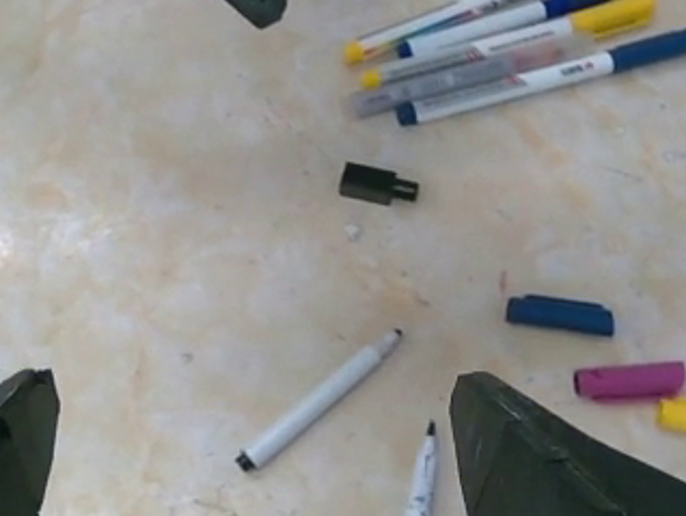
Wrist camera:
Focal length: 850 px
the surface at (74, 240) camera depth: 37.3 cm
the surface at (546, 482) distance to camera: 10.3 cm
the surface at (344, 417) depth estimate: 34.2 cm
the surface at (344, 417) to the surface at (648, 119) straight line: 19.3 cm
the surface at (376, 270) ↔ the surface at (74, 240) distance: 13.6 cm
lens-to-surface at (684, 182) distance: 38.0 cm
the surface at (376, 270) depth: 36.6 cm
3D distance between the surface at (417, 443) and the surface at (684, 182): 16.5 cm
